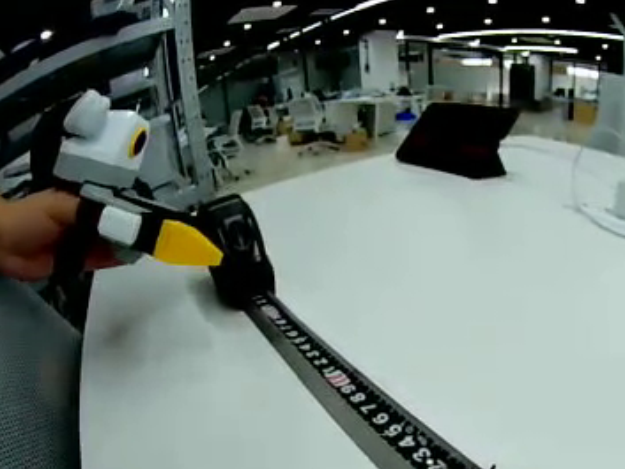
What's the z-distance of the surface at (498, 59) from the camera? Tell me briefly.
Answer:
The z-distance from the camera to the surface at (498, 59) is 4.930 m.
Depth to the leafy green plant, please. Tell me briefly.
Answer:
I don't see any leafy green plant in this image.
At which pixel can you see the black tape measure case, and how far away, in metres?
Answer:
(238, 236), 0.304 m
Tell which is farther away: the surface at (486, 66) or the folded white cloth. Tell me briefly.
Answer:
This image doesn't seem to have a folded white cloth in it.
